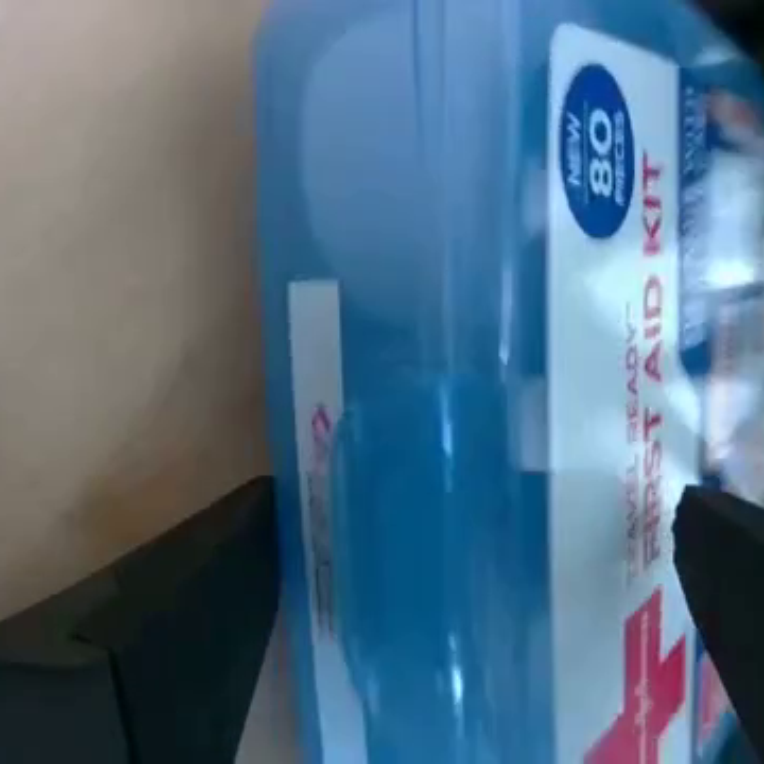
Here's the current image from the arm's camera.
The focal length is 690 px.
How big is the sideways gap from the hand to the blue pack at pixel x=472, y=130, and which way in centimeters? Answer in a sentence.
That's 0.4 centimetres to the left.
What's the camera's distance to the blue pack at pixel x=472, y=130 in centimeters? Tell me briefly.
Approximately 7.8 centimetres.
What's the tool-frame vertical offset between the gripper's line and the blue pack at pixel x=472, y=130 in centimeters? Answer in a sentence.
Nudge it 5.7 centimetres up.
